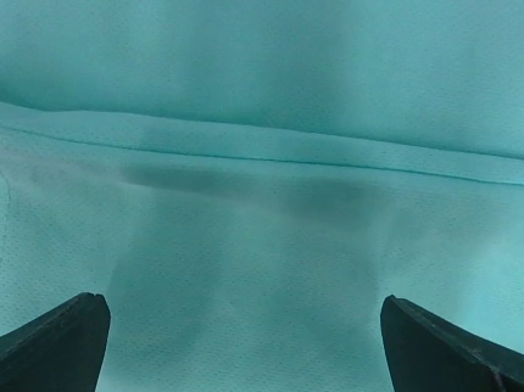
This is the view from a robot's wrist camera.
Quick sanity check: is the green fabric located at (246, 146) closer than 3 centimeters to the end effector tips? no
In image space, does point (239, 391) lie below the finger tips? yes
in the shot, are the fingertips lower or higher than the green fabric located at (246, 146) lower
